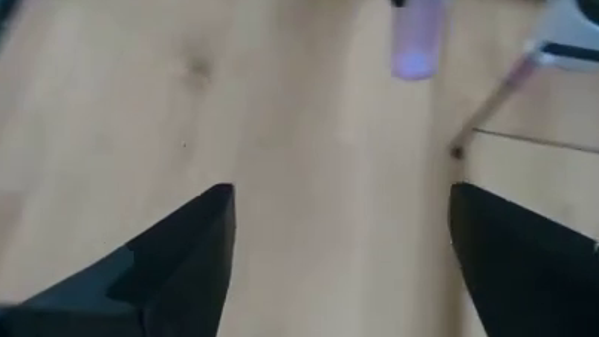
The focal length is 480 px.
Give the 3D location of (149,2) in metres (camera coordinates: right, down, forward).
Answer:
(-0.176, -0.194, 0.543)

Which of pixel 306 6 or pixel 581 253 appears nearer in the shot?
pixel 581 253

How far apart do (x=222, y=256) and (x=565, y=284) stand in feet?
0.194

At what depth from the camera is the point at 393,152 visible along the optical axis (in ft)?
1.668

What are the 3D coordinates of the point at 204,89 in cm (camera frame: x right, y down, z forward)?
(-10.3, -8.6, 51.3)

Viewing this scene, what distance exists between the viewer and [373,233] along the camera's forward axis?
0.479m

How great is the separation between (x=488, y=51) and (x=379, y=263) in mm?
287

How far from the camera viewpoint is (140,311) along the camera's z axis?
0.059 meters

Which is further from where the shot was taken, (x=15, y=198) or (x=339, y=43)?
(x=339, y=43)

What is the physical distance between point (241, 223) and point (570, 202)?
0.312 meters

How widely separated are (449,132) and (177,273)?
49.0 cm

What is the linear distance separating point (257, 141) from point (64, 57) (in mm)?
234

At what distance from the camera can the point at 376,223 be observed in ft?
1.584

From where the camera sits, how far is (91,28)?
526mm

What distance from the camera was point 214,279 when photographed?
91 mm

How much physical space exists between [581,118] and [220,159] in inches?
15.94

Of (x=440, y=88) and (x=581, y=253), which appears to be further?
(x=440, y=88)

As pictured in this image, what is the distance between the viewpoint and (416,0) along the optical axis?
0.238 m

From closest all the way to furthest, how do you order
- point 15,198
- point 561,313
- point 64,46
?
point 561,313, point 15,198, point 64,46

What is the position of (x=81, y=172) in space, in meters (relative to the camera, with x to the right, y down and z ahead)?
(-0.217, 0.004, 0.473)

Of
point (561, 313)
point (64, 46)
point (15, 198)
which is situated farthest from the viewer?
point (64, 46)

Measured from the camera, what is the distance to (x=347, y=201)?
488 millimetres

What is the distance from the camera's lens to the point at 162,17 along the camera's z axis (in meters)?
0.537
